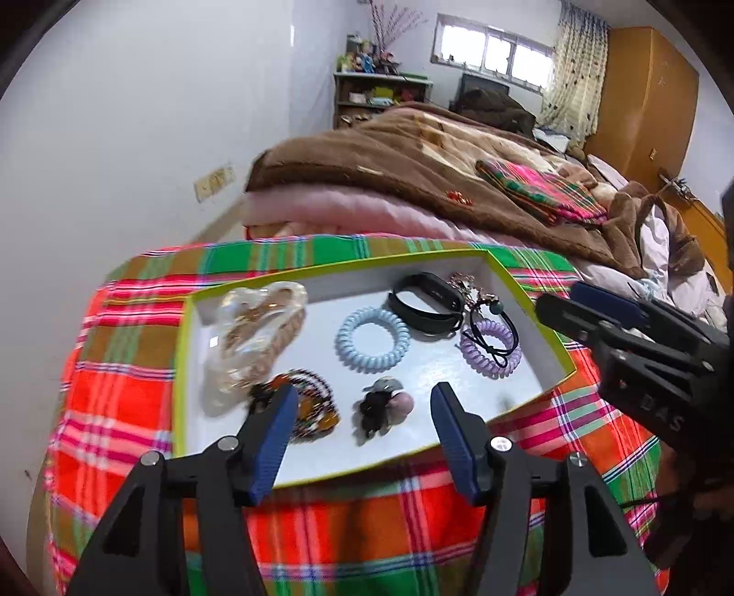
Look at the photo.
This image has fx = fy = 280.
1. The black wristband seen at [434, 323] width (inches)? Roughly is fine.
3 inches
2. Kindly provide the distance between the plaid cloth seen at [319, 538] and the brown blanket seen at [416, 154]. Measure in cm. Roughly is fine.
64 centimeters
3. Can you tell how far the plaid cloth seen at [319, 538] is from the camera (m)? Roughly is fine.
0.12 meters
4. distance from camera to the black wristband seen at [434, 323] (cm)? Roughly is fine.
22 centimeters
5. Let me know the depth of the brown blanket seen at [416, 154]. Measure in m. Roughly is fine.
0.53 meters
